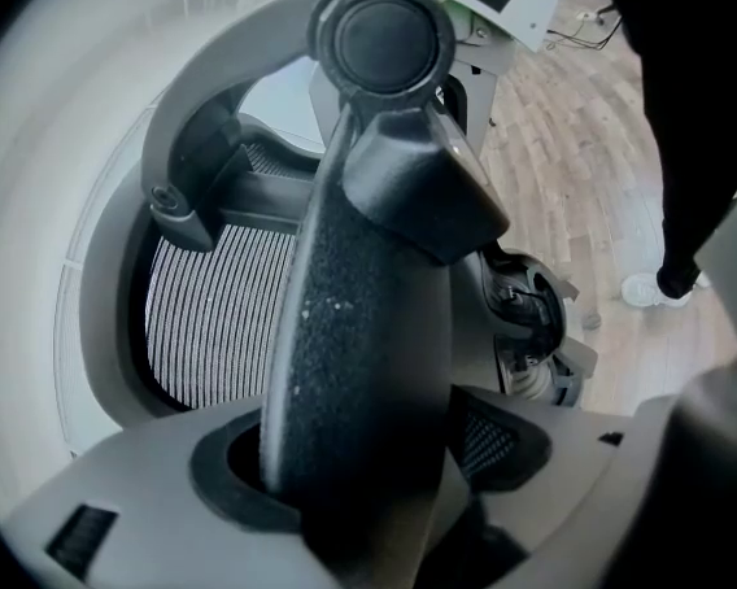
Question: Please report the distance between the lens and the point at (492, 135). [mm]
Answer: ~1038 millimetres

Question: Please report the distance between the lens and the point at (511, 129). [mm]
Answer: ~889 millimetres

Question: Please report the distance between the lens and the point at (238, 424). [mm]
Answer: ~64 millimetres

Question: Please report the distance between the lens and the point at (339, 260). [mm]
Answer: ~73 millimetres

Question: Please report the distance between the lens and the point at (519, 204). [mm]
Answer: ~860 millimetres

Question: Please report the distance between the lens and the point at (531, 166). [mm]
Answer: ~791 millimetres

